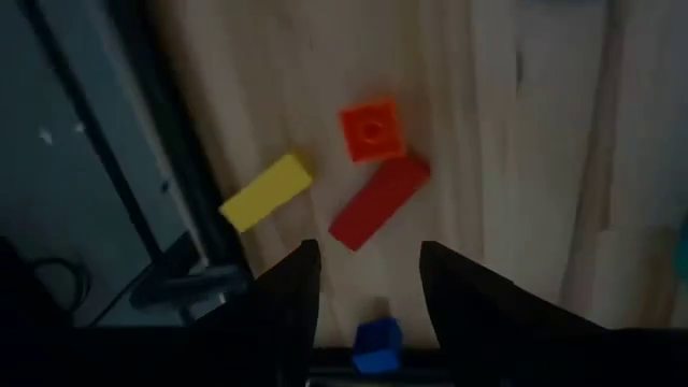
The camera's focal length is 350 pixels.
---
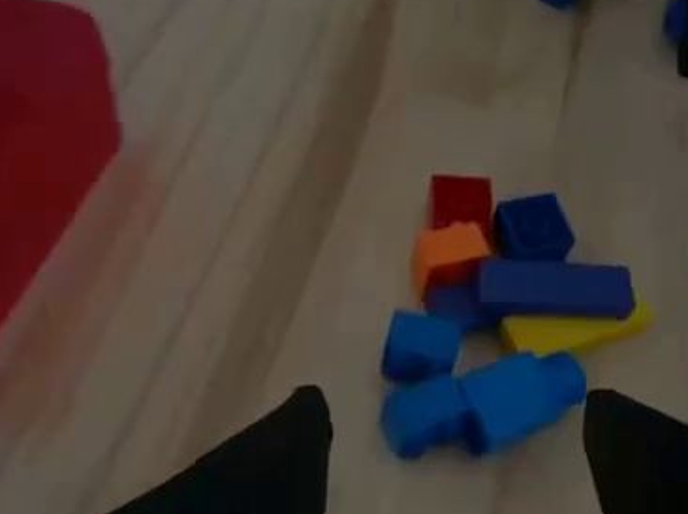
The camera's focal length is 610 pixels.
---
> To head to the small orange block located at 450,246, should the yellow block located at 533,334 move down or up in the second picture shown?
up
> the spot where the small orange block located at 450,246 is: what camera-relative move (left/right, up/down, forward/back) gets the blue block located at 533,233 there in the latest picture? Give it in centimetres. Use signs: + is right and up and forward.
-4.4, -0.9, -1.8
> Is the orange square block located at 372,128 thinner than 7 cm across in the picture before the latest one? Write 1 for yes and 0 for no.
1
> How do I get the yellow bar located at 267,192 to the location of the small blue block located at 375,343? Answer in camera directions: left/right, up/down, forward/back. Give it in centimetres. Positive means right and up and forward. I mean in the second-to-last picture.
7.4, -11.3, 3.2
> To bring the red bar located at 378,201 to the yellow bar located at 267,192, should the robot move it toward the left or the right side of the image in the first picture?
left
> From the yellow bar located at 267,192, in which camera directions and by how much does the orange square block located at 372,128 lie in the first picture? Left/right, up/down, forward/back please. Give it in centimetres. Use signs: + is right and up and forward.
6.6, 3.5, -4.0
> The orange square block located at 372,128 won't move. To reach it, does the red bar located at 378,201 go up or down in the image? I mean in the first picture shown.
up
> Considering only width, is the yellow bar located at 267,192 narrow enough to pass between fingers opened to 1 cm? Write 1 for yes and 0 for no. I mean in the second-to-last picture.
0
